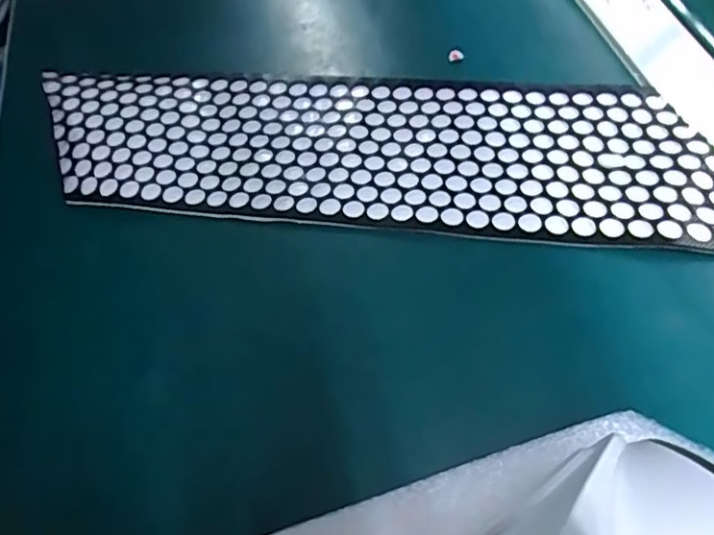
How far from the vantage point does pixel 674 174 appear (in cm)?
27.4

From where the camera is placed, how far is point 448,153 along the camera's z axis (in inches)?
11.66

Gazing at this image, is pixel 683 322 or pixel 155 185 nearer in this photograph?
pixel 683 322

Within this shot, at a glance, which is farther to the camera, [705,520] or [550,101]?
[550,101]

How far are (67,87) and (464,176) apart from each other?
226 millimetres

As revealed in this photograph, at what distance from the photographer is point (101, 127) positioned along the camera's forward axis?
31.5 centimetres

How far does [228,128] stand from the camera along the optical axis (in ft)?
1.043

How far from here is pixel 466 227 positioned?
0.273 m

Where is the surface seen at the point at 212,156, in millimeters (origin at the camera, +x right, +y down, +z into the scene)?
(-75, -58, 306)

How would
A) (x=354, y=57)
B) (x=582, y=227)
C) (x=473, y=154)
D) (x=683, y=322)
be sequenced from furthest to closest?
(x=354, y=57)
(x=473, y=154)
(x=582, y=227)
(x=683, y=322)

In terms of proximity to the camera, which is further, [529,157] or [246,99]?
[246,99]

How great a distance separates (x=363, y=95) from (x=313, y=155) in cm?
4.9

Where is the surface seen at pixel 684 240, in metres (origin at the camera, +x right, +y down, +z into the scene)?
(0.139, -0.011, 0.254)

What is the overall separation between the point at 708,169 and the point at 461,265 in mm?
120

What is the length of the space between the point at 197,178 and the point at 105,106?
0.241ft

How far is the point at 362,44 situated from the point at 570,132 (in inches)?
5.68

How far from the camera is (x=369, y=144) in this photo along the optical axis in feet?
0.995

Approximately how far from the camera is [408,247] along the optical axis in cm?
27.8

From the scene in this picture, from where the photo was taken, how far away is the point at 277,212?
28.6 centimetres

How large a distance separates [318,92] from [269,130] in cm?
3.6

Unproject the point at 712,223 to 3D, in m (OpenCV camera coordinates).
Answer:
(0.154, -0.019, 0.258)

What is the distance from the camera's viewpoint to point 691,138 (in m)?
0.284

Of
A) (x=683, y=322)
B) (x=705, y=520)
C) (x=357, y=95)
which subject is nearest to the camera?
(x=705, y=520)
